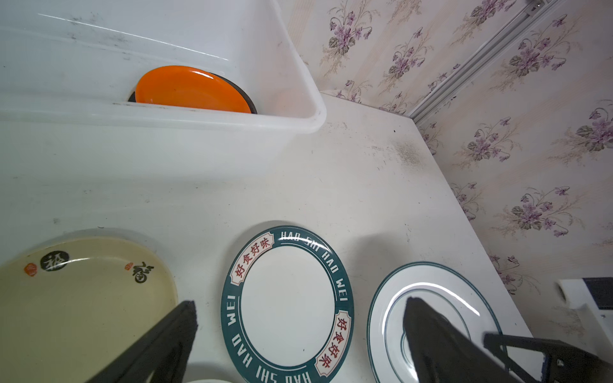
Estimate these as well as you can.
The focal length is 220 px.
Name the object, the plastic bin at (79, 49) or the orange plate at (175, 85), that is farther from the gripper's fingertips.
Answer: The plastic bin.
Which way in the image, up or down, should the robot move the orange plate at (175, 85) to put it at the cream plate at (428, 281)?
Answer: Down.
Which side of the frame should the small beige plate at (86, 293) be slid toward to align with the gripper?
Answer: Right.
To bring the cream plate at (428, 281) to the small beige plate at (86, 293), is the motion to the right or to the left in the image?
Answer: Left.
